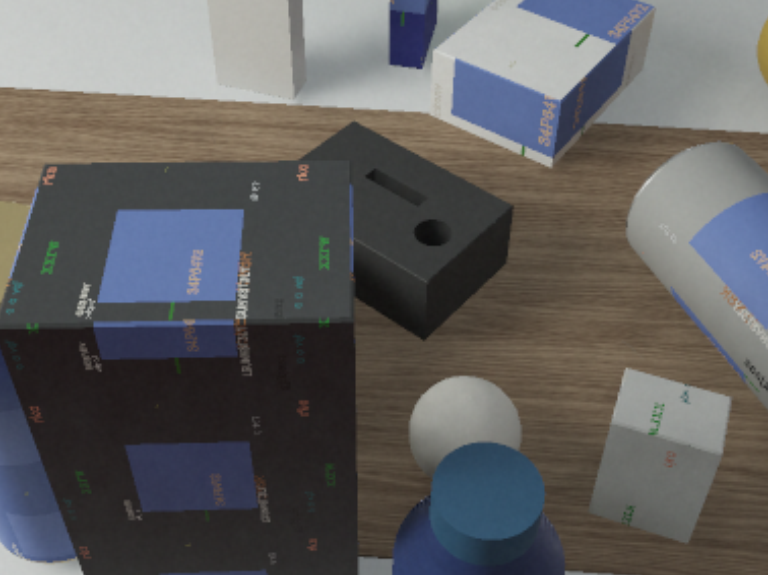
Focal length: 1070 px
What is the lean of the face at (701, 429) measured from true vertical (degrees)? 90 deg
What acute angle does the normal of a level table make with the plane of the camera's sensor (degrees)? 47 deg
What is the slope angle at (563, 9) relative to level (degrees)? 0 deg
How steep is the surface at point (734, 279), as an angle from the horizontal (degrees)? 54 deg
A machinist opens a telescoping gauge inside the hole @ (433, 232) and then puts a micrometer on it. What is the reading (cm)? 1.7 centimetres
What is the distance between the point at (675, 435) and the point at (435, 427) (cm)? 8.5 centimetres
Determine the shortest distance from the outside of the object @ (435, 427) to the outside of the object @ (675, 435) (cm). 3.0 centimetres
